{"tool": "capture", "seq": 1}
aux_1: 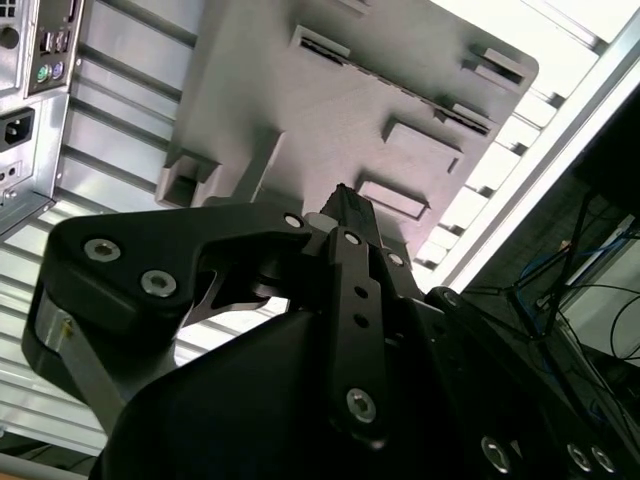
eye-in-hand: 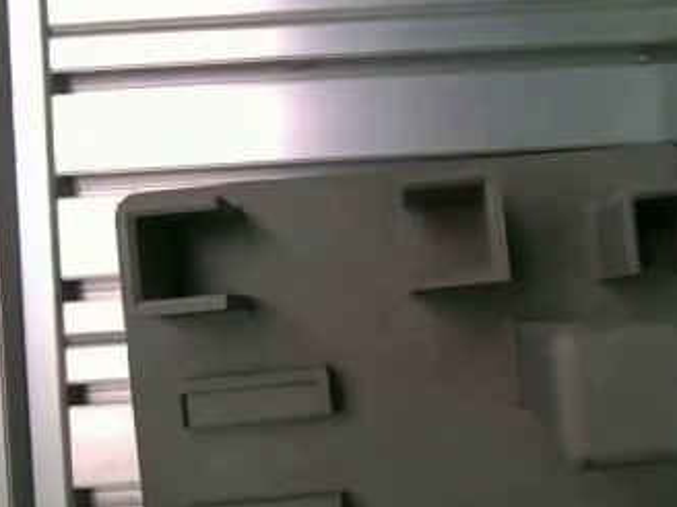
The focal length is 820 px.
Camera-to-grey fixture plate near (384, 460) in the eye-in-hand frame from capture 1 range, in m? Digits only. 0.301
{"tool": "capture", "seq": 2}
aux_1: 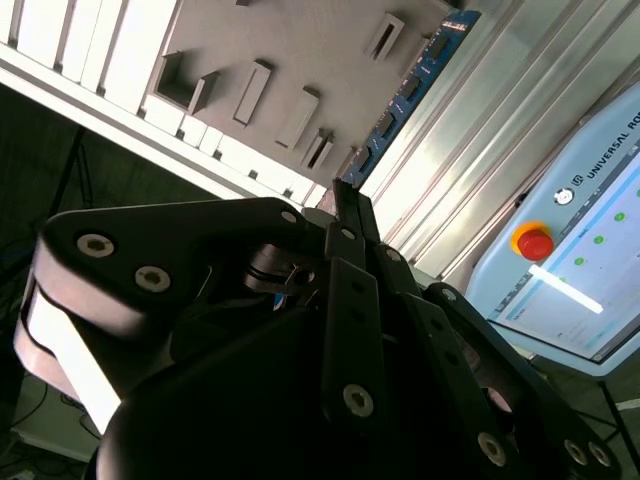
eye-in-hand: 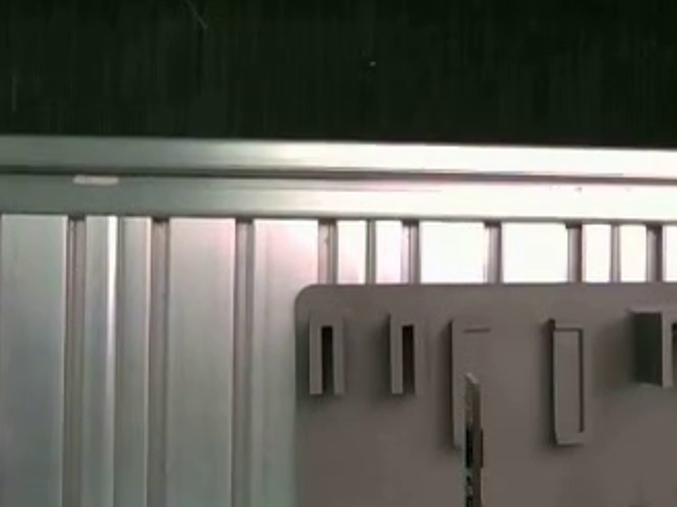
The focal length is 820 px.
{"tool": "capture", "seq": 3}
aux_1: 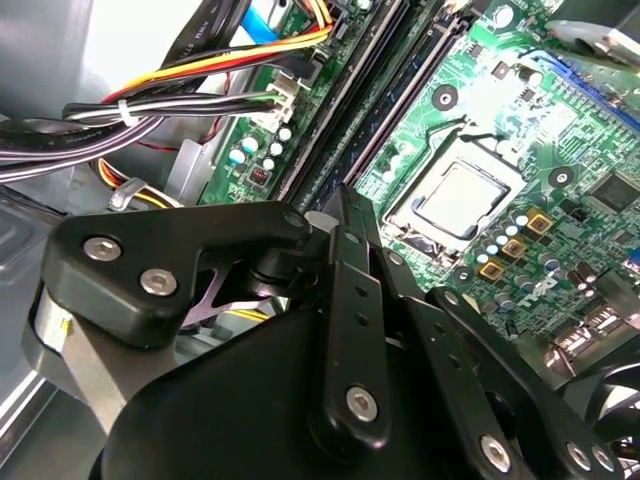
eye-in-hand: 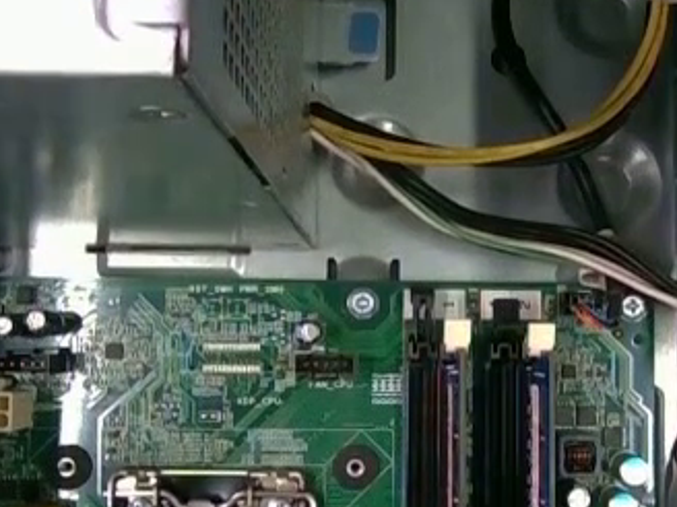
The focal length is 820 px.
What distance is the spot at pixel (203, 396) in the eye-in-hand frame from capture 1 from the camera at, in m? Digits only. 0.299
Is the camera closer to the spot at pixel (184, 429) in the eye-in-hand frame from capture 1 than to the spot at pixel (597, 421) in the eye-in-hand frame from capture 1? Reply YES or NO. NO
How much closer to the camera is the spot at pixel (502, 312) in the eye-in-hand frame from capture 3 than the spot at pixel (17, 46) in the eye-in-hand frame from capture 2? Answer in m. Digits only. 1.055
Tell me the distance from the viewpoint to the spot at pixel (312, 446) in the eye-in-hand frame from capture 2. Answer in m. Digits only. 0.382
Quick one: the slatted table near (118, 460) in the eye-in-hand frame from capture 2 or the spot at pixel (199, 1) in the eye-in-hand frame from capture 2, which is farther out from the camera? spot at pixel (199, 1) in the eye-in-hand frame from capture 2
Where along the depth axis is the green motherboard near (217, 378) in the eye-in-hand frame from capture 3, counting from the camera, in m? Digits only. 0.220
